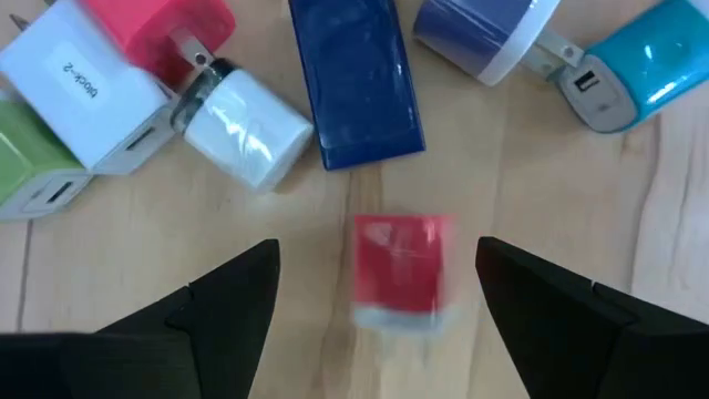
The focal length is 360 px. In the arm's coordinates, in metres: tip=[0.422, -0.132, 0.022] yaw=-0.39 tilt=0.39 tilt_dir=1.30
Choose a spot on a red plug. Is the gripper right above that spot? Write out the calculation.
Red plug: at (400, 298)
Where the gripper would land: (387, 257)
Gap right in the picture ≈ 0.004 m
Gap up in the picture ≈ -0.012 m
Picture right, in the arm's axes = (cos(yaw), sin(yaw)) = (cos(-0.39), sin(-0.39)) = (0.925, -0.380)
Picture up, in the arm's axes = (-sin(yaw), cos(yaw)) = (0.380, 0.925)
Move = gap right × picture right + gap up × picture up = 0.004 × (0.925, -0.380) + (-0.012) × (0.380, 0.925) = (-0.001, -0.013) m
Target = tip + move = (0.422, -0.132) + (-0.001, -0.013) = (0.421, -0.145) m
Length of the move = √((-0.001)² + (-0.013)²) = 0.013 m
Lined up (within 0.02 m)? 0.013 < 0.02, so yes
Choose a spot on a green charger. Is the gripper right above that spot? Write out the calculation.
Green charger: at (45, 176)
Where the gripper would land: (387, 257)
Gap right in the picture ≈ -0.110 m
Gap up in the picture ≈ 0.025 m
Picture right, in the arm's axes = (cos(yaw), sin(yaw)) = (cos(-0.39), sin(-0.39)) = (0.925, -0.380)
Picture up, in the arm's axes = (-sin(yaw), cos(yaw)) = (0.380, 0.925)
Move = gap right × picture right + gap up × picture up = -0.110 × (0.925, -0.380) + 0.025 × (0.380, 0.925) = (-0.092, 0.065) m
Target = tip + move = (0.422, -0.132) + (-0.092, 0.065) = (0.330, -0.067) m
Length of the move = √((-0.092)² + 0.065²) = 0.113 m
Lined up (within 0.02 m)? 0.113 ≥ 0.02, so no
